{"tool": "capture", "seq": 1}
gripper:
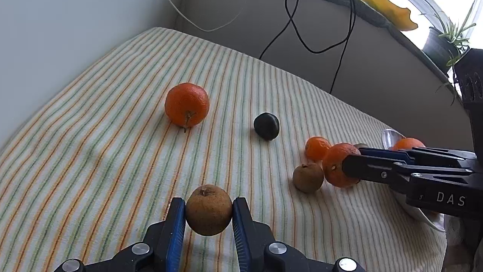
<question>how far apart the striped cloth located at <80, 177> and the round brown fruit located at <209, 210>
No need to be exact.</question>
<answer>9 cm</answer>
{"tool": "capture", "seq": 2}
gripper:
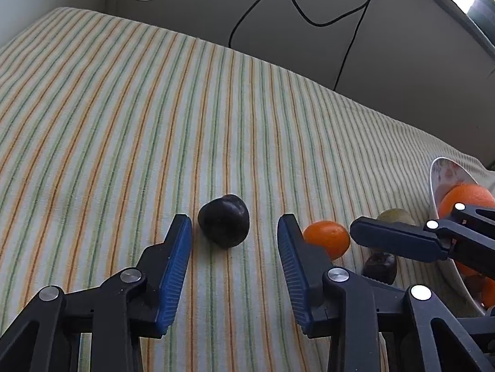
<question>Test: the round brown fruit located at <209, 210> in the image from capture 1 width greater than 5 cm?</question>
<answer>No</answer>
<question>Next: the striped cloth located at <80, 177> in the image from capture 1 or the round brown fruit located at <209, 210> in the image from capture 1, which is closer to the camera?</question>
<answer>The round brown fruit</answer>
